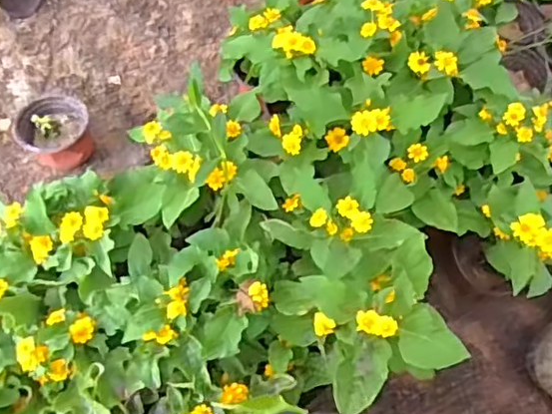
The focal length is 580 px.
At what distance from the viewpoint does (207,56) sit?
945 mm

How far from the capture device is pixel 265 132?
26.05 inches

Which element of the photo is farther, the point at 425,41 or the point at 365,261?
the point at 425,41

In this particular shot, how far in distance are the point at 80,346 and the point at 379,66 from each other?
42.9 centimetres

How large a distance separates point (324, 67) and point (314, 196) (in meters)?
0.147

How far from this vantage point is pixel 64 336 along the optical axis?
563mm

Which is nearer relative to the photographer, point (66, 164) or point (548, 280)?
point (548, 280)

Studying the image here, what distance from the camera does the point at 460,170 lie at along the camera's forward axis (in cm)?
62.3

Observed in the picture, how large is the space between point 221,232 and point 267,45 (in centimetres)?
23.0

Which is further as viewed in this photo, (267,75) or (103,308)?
(267,75)

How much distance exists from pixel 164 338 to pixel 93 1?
70.2 cm

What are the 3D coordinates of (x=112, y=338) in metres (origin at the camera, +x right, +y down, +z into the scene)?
(-0.161, 0.129, 0.587)

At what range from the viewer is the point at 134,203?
2.044 feet

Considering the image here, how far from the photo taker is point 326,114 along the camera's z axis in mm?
614

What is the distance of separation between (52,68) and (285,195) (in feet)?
1.733

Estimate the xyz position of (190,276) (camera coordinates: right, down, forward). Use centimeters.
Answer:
(-8.8, 7.1, 60.5)

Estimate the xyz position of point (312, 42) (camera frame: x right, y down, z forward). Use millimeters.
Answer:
(42, -186, 645)

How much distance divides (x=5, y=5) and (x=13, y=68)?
13.7 cm

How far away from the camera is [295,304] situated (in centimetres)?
56.3

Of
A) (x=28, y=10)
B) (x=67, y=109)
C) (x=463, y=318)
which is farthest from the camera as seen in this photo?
(x=28, y=10)

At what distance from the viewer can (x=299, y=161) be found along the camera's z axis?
64.3 centimetres

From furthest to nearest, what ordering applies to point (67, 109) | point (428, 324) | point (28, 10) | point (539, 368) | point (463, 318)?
point (28, 10), point (67, 109), point (463, 318), point (539, 368), point (428, 324)

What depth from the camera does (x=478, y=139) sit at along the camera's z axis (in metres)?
0.609
